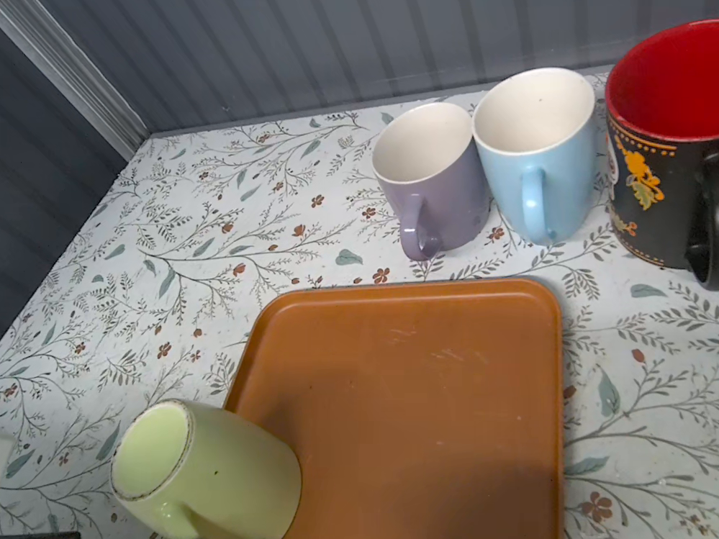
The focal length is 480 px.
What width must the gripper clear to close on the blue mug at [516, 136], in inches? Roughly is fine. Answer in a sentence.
From the image, the width of the blue mug at [516, 136] is estimated at 3 inches.
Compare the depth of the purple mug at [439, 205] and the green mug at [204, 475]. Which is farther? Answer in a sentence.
Of the purple mug at [439, 205] and the green mug at [204, 475], the more distant from the viewpoint is the purple mug.
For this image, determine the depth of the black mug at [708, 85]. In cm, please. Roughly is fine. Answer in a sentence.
Looking through the camera, the black mug at [708, 85] is about 33 centimeters away.
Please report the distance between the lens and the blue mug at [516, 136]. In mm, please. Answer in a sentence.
The blue mug at [516, 136] has a depth from the camera of 375 millimeters.
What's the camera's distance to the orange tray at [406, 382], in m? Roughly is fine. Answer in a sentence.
Seen from the camera, the orange tray at [406, 382] lies at a depth of 0.37 meters.
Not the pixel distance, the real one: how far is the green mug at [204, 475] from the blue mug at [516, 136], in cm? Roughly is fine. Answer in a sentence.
The straight-line distance between the green mug at [204, 475] and the blue mug at [516, 136] is 31 centimeters.
